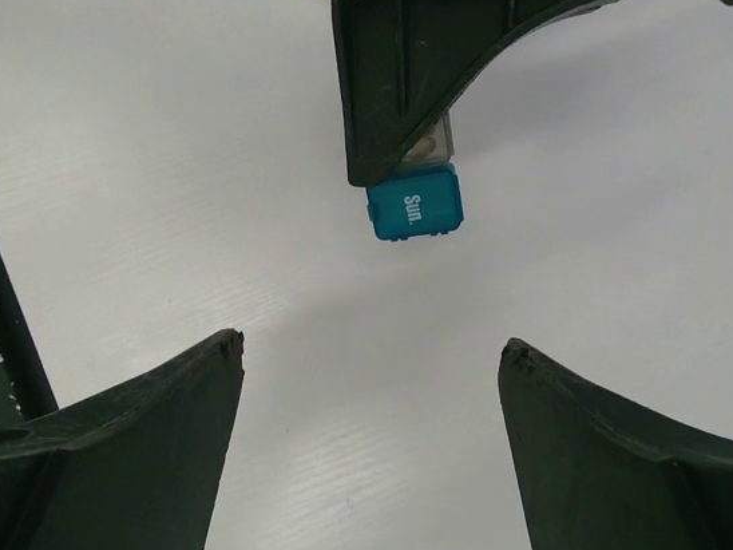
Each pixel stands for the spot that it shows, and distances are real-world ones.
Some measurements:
The direct distance between point [344, 82] and point [39, 266] works out to 239 mm.
The camera is separated from point [344, 82] by 200 mm.
In this image, the depth of point [554, 194] is roughly 363 mm.
The camera is separated from point [39, 266] by 324 mm.
Relative to the camera, point [408, 200] sits at a depth of 225 mm.
